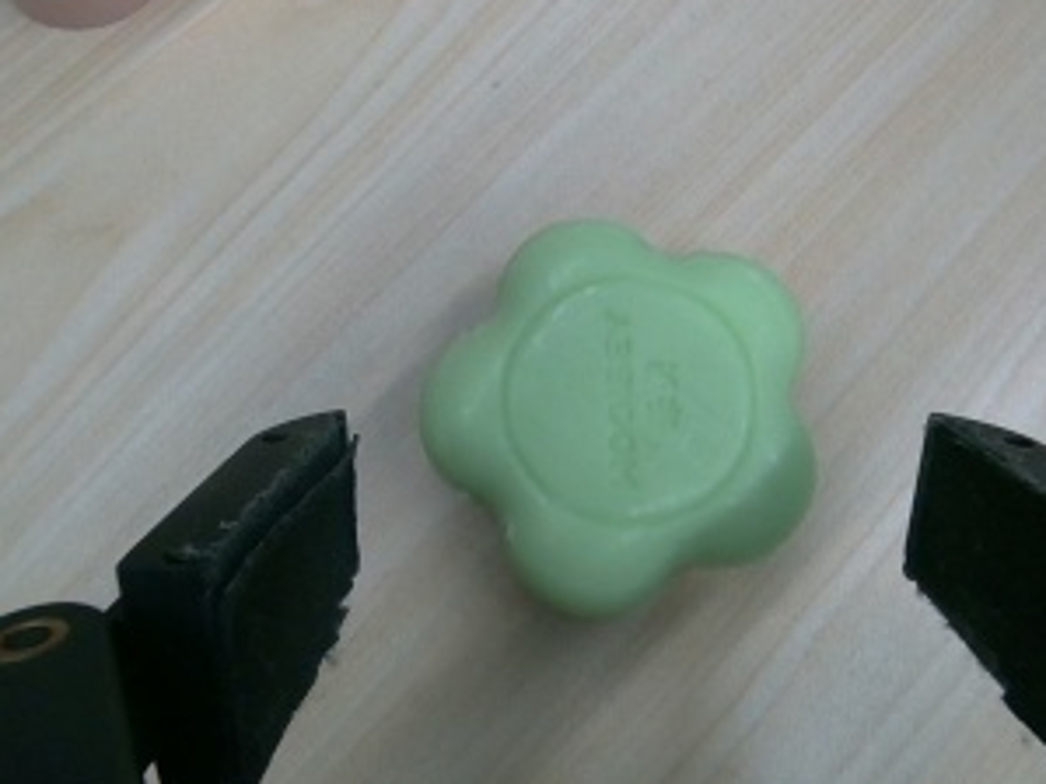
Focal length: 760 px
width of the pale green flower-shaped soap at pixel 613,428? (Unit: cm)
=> 5.8 cm.
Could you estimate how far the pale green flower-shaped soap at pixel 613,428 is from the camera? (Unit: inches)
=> 4.5 in.
